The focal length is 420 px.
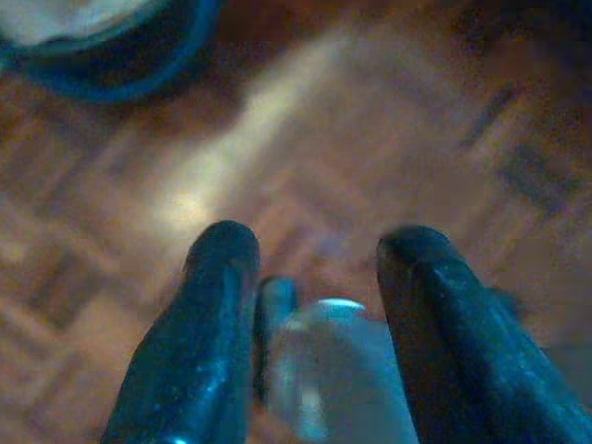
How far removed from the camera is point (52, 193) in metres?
0.620

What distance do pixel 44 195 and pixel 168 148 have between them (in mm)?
198

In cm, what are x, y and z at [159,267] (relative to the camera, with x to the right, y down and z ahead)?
(-20.6, 6.9, 62.9)

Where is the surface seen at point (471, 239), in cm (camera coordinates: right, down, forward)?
(27.0, 2.8, 65.2)

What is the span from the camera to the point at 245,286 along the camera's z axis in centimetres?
7.6

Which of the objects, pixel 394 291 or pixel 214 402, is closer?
pixel 214 402

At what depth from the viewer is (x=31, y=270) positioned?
62.2 centimetres

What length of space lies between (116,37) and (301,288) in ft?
1.355

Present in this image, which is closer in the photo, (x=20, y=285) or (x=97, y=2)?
(x=97, y=2)

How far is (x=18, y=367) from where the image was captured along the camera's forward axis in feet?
2.040

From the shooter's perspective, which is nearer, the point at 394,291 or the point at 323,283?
the point at 394,291

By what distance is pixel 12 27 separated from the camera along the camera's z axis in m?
0.399

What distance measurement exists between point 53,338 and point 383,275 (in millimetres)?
673

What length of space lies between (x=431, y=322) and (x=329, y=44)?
629mm

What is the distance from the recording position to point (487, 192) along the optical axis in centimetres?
65.1

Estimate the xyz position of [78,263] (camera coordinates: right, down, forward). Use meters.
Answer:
(-0.326, 0.062, 0.624)

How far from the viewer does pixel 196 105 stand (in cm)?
62.4

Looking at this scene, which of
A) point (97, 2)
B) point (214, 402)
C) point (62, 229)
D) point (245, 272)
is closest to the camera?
point (214, 402)

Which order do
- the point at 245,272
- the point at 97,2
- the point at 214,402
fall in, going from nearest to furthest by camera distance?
1. the point at 214,402
2. the point at 245,272
3. the point at 97,2

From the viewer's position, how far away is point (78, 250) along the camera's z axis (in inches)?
24.54

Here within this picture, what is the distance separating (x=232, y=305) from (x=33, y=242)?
67.4cm

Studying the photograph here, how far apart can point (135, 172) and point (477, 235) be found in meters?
0.527

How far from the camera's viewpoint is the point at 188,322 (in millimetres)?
62
